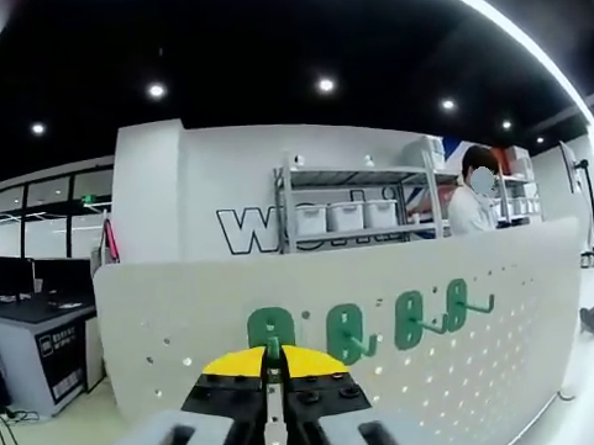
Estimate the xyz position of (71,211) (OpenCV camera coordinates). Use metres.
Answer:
(-2.990, -0.162, 2.513)

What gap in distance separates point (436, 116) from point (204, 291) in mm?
4156

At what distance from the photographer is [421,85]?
264.7 centimetres

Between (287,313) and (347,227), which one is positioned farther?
(347,227)

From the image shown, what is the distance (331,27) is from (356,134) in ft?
4.588

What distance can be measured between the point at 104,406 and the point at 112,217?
5.622 feet

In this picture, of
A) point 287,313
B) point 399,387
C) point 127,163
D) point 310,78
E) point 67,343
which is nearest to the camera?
point 287,313

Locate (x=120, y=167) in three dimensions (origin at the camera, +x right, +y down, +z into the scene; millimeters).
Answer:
(-1732, -565, 2115)

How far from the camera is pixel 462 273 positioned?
18.4 cm

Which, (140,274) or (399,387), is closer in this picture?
(140,274)

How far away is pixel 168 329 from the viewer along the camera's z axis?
0.450 feet

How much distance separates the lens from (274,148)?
2.767 m

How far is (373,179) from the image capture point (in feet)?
8.791

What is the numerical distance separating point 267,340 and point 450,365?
169 mm

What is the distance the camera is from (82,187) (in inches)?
103.09

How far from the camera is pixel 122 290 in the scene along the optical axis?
5.29 inches

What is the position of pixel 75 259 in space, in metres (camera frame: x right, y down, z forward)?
(-2.528, 0.429, 2.189)

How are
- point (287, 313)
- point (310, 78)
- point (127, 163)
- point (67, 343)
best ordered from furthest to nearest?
point (310, 78), point (127, 163), point (67, 343), point (287, 313)

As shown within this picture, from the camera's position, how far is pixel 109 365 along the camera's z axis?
4.89 inches

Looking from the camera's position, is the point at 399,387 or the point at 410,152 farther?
the point at 410,152

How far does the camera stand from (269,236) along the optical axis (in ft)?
8.507

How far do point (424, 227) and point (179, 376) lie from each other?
104.42 inches
